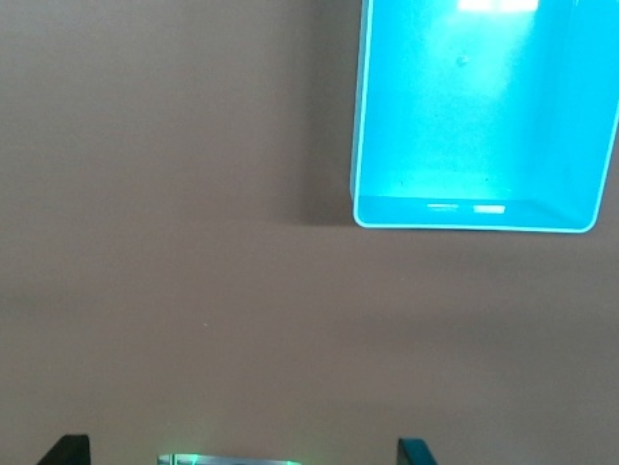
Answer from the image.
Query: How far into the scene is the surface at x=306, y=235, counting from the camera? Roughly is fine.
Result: The camera is 62 cm from the surface at x=306, y=235.
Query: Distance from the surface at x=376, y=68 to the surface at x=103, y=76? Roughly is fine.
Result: approx 29 cm
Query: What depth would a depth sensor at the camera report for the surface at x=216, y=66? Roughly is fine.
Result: The camera is 56 cm from the surface at x=216, y=66.
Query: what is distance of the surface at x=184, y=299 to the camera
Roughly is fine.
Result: Roughly 63 cm.
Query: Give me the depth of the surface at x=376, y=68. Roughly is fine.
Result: The depth is 57 cm.
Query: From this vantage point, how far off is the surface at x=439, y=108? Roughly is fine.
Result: Somewhere near 59 cm.
